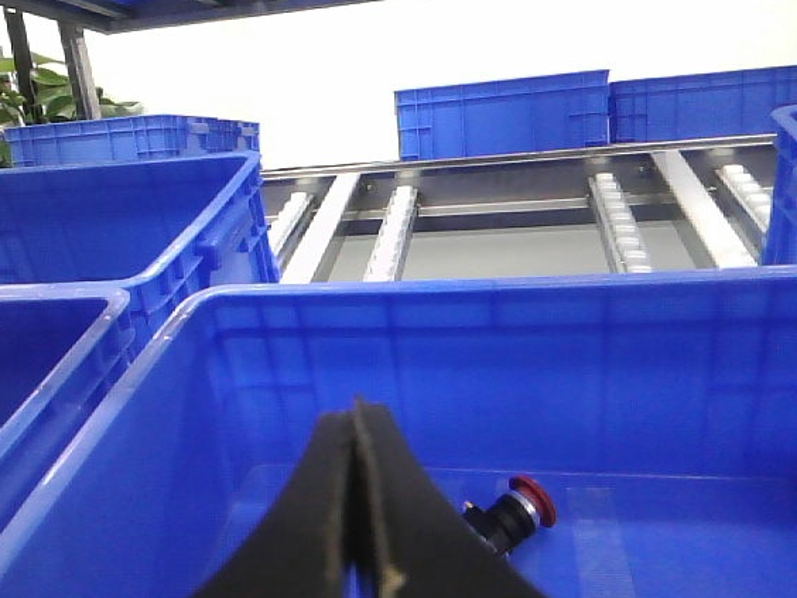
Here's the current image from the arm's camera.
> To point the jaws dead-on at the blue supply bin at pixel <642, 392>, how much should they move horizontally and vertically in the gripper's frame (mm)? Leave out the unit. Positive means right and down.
(196, 169)
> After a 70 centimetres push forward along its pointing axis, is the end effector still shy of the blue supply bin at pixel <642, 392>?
No
